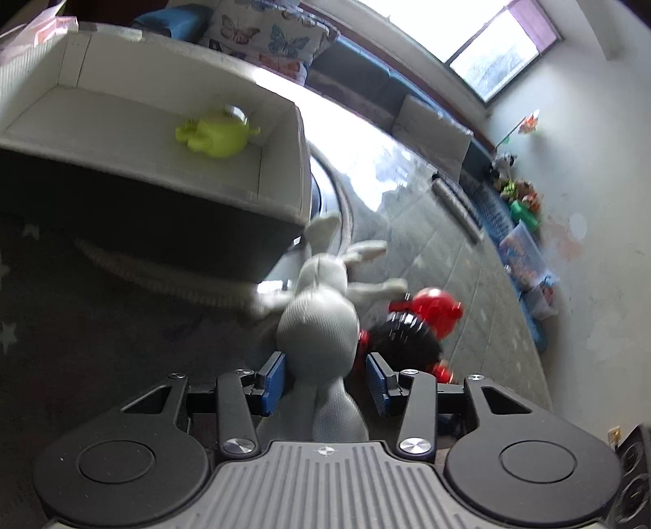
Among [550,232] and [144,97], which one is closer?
[144,97]

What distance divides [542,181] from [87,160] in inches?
102.43

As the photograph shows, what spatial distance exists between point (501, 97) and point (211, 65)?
3.240 m

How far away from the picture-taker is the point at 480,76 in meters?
2.175

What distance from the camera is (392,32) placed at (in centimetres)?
177.7

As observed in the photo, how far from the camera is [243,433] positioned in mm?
67

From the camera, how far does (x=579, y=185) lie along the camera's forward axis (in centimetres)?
153.8

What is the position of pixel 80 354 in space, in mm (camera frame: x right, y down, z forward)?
(-131, 37, 117)

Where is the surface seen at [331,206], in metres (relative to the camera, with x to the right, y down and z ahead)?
(0.004, -0.085, 0.323)

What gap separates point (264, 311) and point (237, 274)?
32 millimetres

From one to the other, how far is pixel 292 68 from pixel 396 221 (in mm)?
1331

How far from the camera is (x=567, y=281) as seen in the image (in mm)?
1569

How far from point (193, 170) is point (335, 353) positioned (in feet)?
0.611

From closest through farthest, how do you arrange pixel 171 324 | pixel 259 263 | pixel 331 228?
pixel 171 324 < pixel 259 263 < pixel 331 228

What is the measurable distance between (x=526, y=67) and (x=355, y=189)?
324.7cm

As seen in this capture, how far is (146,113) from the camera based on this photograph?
221 millimetres

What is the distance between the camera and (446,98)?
2.127 m

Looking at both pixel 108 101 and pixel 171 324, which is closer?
pixel 171 324

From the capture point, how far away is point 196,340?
16.4cm

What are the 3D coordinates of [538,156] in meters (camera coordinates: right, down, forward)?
(1.717, -1.044, 1.871)

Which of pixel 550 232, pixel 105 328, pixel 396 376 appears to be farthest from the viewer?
pixel 550 232

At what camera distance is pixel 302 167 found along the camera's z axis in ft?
0.607

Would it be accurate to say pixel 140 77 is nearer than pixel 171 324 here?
No
